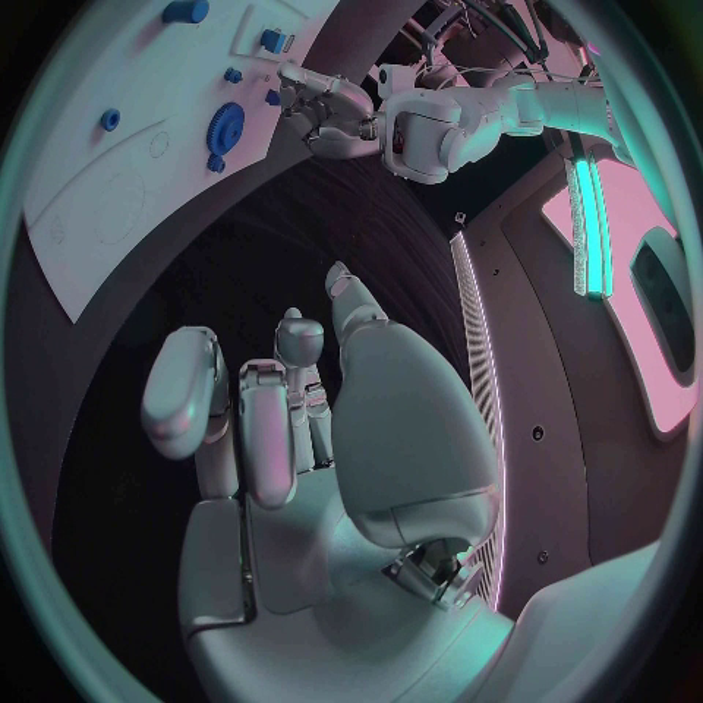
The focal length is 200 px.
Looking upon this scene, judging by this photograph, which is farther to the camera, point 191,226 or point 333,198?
point 333,198

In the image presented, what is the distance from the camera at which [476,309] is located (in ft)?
5.801

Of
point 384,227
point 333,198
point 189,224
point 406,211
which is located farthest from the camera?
point 406,211

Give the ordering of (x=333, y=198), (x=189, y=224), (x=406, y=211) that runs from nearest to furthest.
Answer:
(x=189, y=224) < (x=333, y=198) < (x=406, y=211)

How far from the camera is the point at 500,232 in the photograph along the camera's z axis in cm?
179.8

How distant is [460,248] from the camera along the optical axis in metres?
2.387

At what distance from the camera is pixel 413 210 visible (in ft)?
6.904

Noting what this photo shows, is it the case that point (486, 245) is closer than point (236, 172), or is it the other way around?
point (236, 172)

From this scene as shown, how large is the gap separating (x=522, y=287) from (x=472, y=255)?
92.8 cm

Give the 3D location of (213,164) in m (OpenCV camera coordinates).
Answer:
(-0.180, -0.202, 0.186)

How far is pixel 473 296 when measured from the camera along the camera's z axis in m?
1.867

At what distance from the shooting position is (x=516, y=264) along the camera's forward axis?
147.9cm

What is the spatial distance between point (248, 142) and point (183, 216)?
143 millimetres

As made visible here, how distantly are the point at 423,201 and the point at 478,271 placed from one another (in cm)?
122.6

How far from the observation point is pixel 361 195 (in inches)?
55.04

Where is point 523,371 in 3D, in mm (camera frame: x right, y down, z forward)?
(1334, 123, 1133)

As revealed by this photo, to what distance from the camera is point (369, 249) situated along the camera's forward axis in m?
1.206

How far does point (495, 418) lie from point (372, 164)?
2332mm

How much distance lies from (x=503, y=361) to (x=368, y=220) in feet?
4.571

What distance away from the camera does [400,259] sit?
1430 mm

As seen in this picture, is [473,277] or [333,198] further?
[473,277]

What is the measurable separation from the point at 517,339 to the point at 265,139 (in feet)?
6.094

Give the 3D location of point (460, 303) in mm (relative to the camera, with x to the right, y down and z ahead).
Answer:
(1291, -426, 1997)
